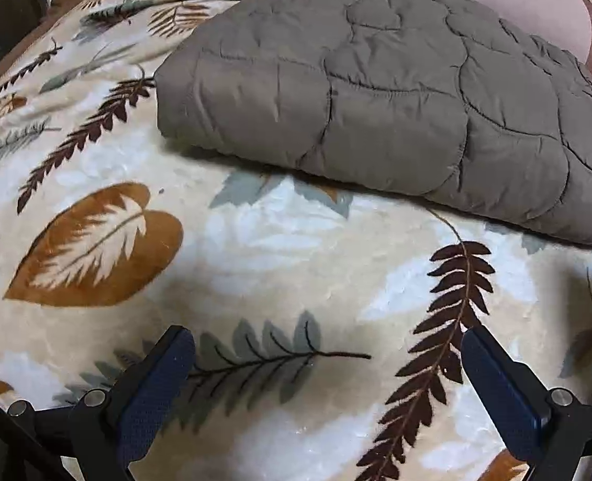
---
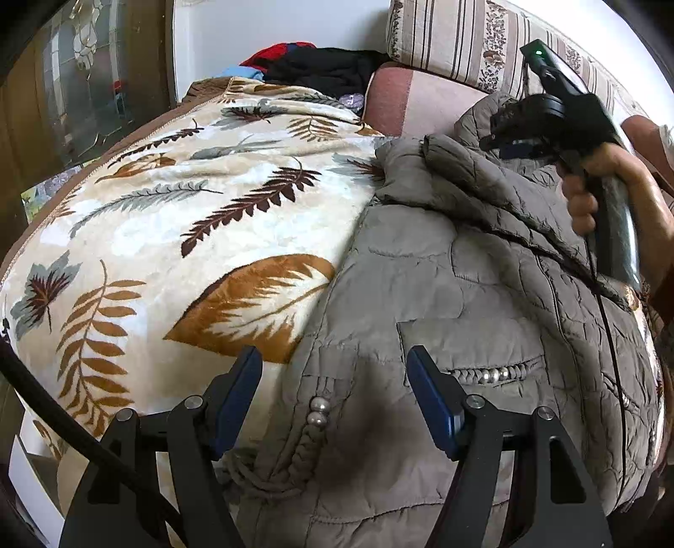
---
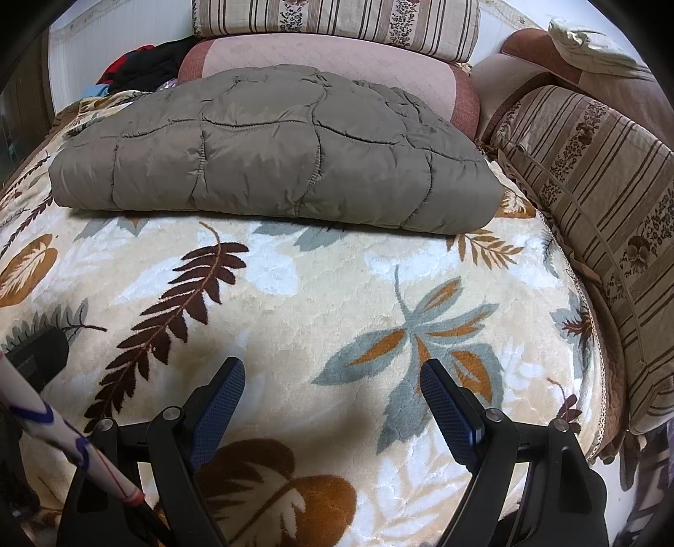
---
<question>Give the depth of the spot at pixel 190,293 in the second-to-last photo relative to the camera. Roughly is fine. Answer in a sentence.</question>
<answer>In camera coordinates, the spot at pixel 190,293 in the second-to-last photo has a depth of 20 centimeters.</answer>
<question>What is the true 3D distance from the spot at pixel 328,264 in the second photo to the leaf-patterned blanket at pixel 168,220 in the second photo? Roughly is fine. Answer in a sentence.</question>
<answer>A straight line from the spot at pixel 328,264 in the second photo to the leaf-patterned blanket at pixel 168,220 in the second photo would be 20 centimeters long.</answer>
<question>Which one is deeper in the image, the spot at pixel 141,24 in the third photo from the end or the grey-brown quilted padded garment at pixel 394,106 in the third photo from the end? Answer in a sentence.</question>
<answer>When the grey-brown quilted padded garment at pixel 394,106 in the third photo from the end and the spot at pixel 141,24 in the third photo from the end are compared by camera distance, the farther is the spot at pixel 141,24 in the third photo from the end.</answer>
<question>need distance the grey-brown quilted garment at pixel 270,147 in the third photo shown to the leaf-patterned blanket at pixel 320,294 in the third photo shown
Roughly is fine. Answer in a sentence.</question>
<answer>The 3D distance between the grey-brown quilted garment at pixel 270,147 in the third photo shown and the leaf-patterned blanket at pixel 320,294 in the third photo shown comes to 12 centimeters.</answer>
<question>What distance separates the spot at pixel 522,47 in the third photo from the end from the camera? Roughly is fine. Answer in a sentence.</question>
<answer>The spot at pixel 522,47 in the third photo from the end lies at roughly 22 centimeters from the camera.</answer>
